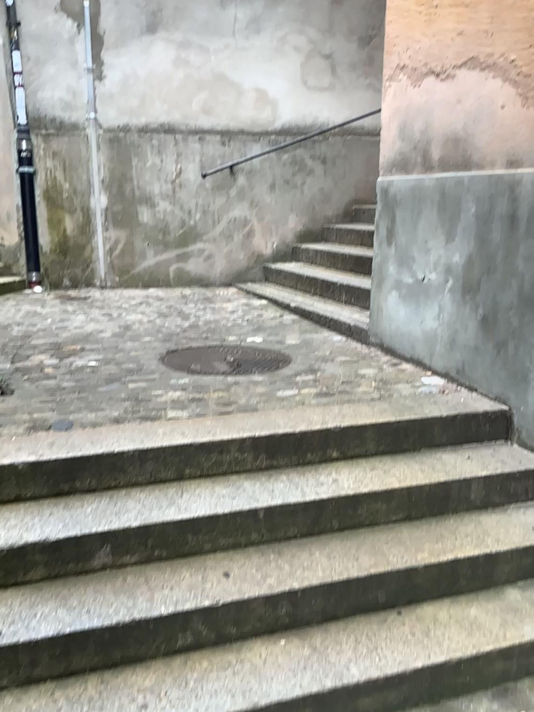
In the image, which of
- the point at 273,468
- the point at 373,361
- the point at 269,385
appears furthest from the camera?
the point at 373,361

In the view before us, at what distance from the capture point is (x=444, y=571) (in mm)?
2662

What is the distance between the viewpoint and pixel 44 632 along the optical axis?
2166 millimetres

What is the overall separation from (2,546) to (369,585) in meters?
1.21

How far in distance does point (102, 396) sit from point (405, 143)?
6.68 feet

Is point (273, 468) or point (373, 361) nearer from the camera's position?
point (273, 468)

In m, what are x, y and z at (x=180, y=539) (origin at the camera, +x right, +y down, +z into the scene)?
(-0.30, 0.64, 2.62)

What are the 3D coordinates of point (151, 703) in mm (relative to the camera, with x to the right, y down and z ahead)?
(-323, 975, 2104)

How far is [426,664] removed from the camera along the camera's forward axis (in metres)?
2.31

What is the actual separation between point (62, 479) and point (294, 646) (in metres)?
1.02

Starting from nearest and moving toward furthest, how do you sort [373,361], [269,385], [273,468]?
[273,468] < [269,385] < [373,361]

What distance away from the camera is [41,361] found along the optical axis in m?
4.20

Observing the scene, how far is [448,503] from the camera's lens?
9.78ft

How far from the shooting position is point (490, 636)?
2.48m

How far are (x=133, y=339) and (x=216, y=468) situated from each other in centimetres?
200

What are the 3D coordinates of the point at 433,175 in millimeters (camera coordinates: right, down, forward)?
(822, -887, 3778)

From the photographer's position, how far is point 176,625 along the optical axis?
7.53ft

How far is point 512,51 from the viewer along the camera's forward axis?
125 inches

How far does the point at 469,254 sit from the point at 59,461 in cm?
205

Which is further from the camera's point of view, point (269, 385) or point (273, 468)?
point (269, 385)

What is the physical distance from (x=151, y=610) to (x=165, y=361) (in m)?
2.05

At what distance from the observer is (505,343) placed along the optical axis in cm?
335
